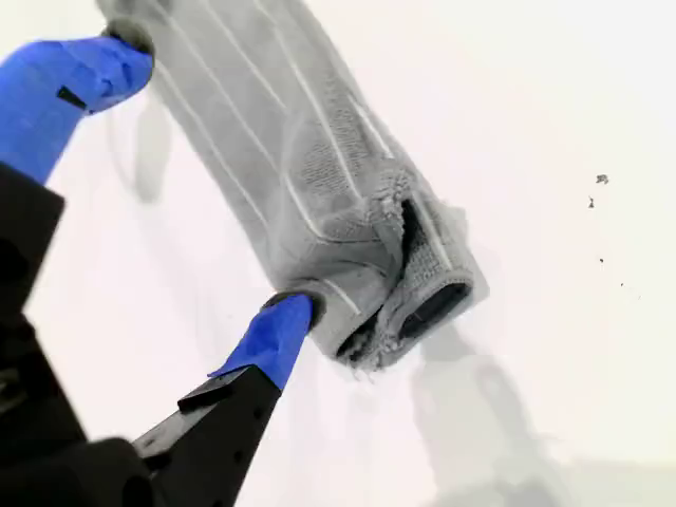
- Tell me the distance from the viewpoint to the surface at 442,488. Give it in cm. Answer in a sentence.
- From the lens, the surface at 442,488 is about 19.0cm away.
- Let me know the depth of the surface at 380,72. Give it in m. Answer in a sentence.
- Along the camera's viewing axis, the surface at 380,72 is 0.189m out.
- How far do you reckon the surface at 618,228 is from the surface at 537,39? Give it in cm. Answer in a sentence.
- Between the surface at 618,228 and the surface at 537,39, the distance is 6.8cm.
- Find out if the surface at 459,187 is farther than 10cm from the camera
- Yes.
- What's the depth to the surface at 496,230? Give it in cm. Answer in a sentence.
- The surface at 496,230 appears at a camera distance of 17.4cm.
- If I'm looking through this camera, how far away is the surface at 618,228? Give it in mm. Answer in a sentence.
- The z-distance from the camera to the surface at 618,228 is 154mm.
